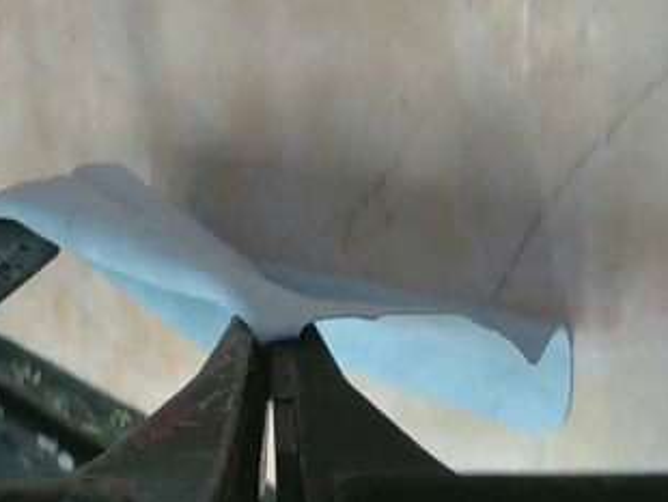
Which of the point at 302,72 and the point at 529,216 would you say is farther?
the point at 302,72

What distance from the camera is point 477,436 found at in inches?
7.79

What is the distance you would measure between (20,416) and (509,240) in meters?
0.282

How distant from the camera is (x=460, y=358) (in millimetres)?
192

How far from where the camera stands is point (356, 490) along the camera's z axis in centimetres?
3.7

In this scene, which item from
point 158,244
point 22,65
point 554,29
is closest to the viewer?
point 554,29

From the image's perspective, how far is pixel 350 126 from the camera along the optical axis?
0.197 meters

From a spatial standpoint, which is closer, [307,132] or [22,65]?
[307,132]

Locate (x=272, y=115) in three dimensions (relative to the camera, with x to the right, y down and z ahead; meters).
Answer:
(-0.016, -0.035, 0.214)

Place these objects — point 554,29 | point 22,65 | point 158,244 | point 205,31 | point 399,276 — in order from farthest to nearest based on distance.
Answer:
point 22,65
point 205,31
point 399,276
point 158,244
point 554,29

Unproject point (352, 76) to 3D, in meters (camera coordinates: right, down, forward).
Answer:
(0.004, -0.040, 0.192)

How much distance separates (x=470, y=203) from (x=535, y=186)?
0.053 feet

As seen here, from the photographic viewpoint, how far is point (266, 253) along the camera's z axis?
0.757 ft

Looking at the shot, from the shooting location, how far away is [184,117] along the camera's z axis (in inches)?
9.41

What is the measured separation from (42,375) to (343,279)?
20.6cm

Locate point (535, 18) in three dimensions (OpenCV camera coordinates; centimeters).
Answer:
(3.8, -4.4, 15.8)

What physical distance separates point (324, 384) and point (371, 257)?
3.97 inches

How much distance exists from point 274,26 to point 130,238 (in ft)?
0.210

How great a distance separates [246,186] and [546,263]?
89 mm

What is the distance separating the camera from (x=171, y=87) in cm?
23.9

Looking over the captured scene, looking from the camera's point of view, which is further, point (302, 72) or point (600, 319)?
point (302, 72)

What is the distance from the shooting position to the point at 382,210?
0.649ft

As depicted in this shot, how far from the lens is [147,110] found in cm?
25.0
